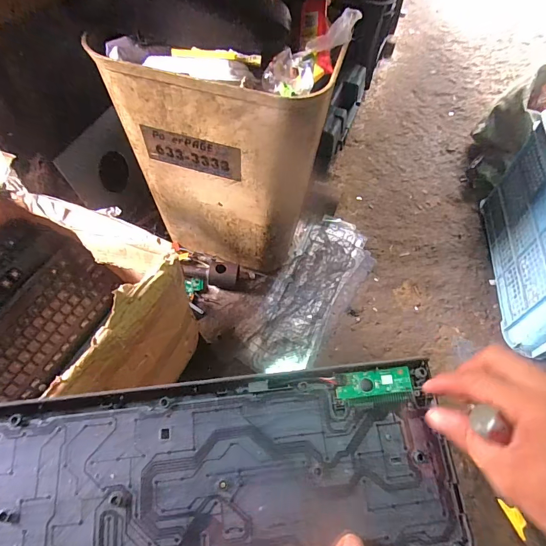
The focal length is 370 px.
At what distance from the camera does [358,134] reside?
1.205m

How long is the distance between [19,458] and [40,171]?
0.633 meters

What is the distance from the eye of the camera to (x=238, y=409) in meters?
0.301

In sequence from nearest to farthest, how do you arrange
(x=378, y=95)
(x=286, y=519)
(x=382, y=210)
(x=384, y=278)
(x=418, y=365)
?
(x=286, y=519) < (x=418, y=365) < (x=384, y=278) < (x=382, y=210) < (x=378, y=95)

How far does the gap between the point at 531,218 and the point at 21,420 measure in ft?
3.231

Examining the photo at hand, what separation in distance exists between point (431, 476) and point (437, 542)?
44 millimetres

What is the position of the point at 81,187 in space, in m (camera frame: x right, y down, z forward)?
(-0.427, -0.192, 0.835)

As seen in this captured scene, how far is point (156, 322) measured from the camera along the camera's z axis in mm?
512

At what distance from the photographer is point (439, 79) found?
1.396 m

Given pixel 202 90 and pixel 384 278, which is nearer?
pixel 202 90

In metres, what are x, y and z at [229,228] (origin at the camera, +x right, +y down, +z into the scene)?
(-0.093, -0.094, 0.789)

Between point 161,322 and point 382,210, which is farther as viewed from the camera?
point 382,210

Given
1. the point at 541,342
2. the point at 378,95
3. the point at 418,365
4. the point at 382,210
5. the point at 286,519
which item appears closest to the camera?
the point at 286,519

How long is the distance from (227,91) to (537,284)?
0.742m

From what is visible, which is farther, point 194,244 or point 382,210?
point 382,210

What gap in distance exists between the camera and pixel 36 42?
0.643 meters

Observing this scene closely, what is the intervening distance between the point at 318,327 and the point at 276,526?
0.611 meters

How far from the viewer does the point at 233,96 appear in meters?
0.504

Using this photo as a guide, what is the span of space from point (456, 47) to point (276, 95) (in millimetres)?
1380

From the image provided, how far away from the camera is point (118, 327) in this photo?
1.487 ft

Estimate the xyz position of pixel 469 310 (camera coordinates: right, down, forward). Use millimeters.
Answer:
(484, 93, 919)

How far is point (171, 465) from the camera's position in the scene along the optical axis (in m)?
0.282

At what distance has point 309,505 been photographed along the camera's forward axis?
0.913 ft
